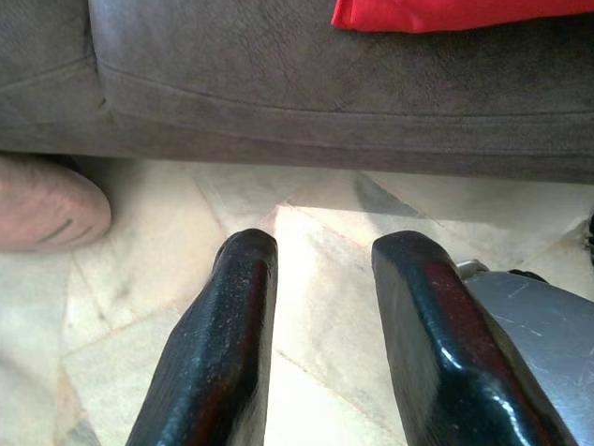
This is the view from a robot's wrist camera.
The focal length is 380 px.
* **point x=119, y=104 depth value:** 29.4 cm
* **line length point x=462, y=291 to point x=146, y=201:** 71.5 cm
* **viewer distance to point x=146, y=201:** 70.9 cm
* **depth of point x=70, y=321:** 74.4 cm
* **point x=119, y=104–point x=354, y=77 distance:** 18.5 cm
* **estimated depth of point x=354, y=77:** 22.7 cm
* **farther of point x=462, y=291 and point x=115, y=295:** point x=115, y=295
